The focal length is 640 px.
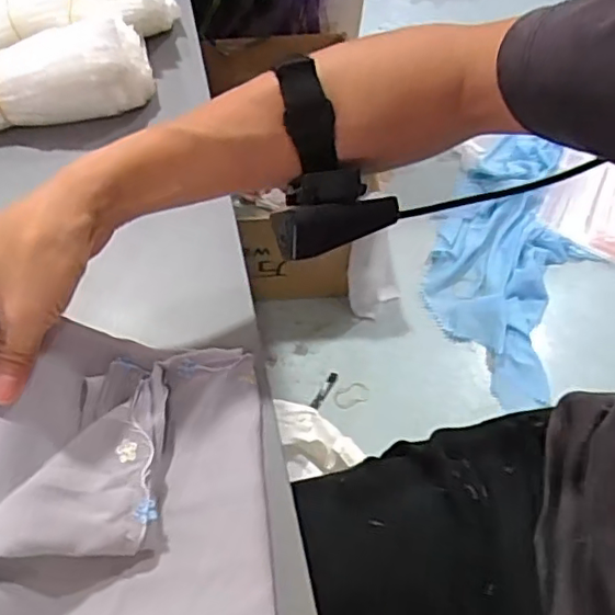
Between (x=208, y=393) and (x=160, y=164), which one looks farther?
(x=208, y=393)

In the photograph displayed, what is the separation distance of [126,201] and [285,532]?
0.216 meters

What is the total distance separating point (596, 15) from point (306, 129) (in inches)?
5.69

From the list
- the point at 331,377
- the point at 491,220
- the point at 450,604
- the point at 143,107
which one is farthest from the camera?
the point at 491,220

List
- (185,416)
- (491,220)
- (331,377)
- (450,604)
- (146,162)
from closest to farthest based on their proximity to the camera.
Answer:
1. (146,162)
2. (185,416)
3. (450,604)
4. (331,377)
5. (491,220)

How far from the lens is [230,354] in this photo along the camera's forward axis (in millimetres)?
425

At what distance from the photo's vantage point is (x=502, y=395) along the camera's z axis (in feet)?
3.901

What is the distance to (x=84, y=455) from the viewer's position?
37.0 centimetres

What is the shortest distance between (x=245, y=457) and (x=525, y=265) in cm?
104.1

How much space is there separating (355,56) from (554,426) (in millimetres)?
322

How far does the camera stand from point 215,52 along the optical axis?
46.44 inches

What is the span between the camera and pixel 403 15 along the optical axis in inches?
69.33

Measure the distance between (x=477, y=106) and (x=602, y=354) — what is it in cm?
101.5

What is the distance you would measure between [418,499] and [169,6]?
0.482 m

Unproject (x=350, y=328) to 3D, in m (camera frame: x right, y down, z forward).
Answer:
(0.078, 0.036, 1.225)

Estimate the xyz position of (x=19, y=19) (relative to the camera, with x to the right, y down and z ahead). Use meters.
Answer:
(-0.256, -0.256, 0.529)

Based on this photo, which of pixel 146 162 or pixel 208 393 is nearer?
pixel 146 162

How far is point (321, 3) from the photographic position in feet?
3.942

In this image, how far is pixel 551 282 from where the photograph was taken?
4.307 ft

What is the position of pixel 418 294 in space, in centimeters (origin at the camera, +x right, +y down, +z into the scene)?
(21.4, -2.9, 127.4)

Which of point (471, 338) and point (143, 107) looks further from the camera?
point (471, 338)

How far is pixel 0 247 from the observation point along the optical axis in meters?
0.306

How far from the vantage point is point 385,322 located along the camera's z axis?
1.244 m
